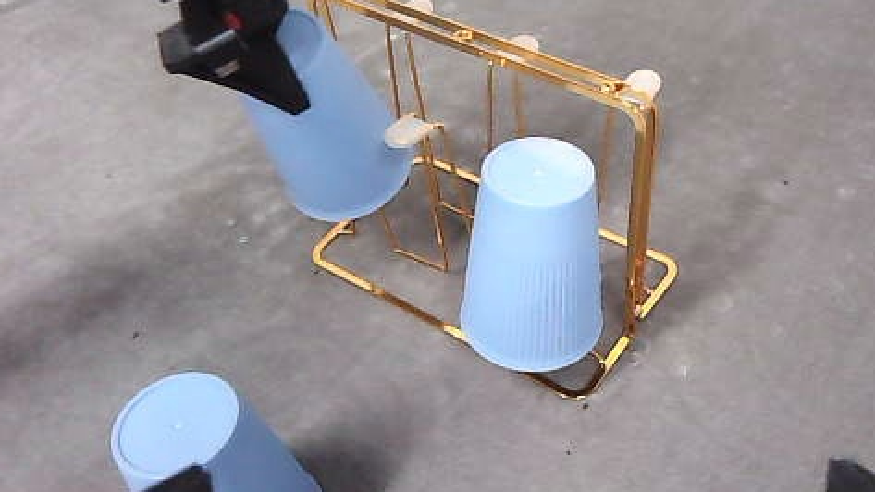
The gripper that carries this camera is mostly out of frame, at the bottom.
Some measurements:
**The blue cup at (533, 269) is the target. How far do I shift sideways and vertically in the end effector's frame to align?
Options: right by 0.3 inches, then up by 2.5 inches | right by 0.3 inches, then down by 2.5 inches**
right by 0.3 inches, then down by 2.5 inches

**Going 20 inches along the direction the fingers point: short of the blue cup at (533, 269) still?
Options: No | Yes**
No

